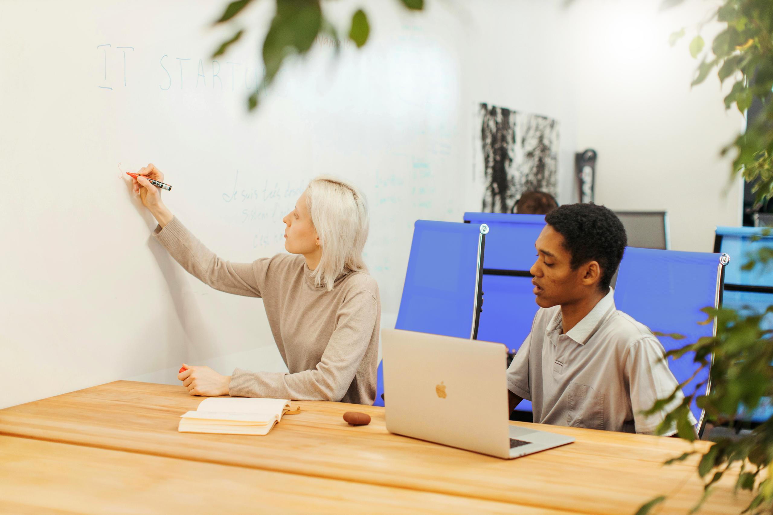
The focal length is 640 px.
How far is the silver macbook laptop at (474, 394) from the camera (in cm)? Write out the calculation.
Edges: (385, 411), (574, 437)
Actual span ≈ 38.2 cm
Apparent span = √((574 − 385)² + (437 − 411)²) = 191 px
Distance = focal length × actual span / apparent span = 640 × 38.2 / 191 = 128.0 cm
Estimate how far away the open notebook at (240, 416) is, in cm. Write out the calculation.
Edges: (181, 415), (281, 419)
Actual span ≈ 21.6 cm
Apparent span = √((281 − 181)² + (419 − 415)²) = 100 px
Distance = focal length × actual span / apparent span = 640 × 21.6 / 100 = 138.2 cm
